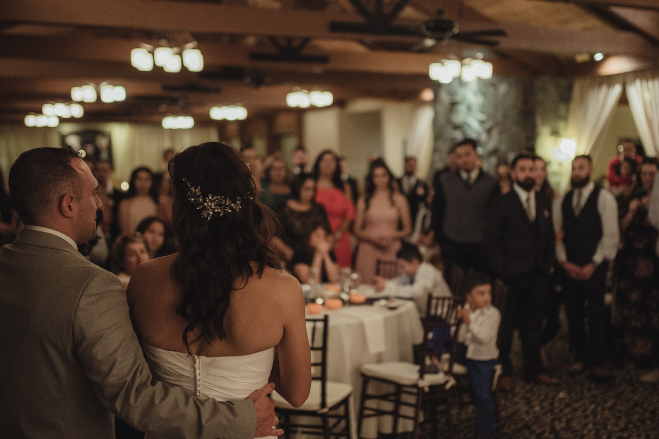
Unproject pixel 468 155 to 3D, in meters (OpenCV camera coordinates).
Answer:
(1.14, -0.52, 4.44)

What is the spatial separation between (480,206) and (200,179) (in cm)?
353

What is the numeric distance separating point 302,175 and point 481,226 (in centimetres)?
153

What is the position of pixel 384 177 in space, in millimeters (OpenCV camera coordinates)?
(500, -381, 4953)

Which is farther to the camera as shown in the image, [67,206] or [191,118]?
[191,118]

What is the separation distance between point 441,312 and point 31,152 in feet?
7.66

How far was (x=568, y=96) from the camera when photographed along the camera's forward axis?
863 cm

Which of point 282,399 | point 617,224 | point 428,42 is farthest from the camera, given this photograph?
point 428,42

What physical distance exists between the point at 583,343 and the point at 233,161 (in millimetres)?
3784

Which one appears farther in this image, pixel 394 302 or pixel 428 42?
pixel 428 42

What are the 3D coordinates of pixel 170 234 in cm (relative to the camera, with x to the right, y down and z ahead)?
(-121, 12, 411)

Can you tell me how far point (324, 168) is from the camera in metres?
5.08

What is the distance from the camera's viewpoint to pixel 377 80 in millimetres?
9758

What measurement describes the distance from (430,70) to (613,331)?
11.6 ft

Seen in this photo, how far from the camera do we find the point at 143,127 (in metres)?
18.5

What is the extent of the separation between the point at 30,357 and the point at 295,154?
587 cm

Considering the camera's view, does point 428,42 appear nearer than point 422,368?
No

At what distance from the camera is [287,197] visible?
5.22 metres

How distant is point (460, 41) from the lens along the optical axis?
17.0 ft

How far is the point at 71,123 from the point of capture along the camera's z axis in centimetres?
1731

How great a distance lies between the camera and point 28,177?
1.25 m

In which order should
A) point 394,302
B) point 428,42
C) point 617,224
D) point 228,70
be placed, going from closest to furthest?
point 394,302 < point 617,224 < point 428,42 < point 228,70

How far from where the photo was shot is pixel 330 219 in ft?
16.4
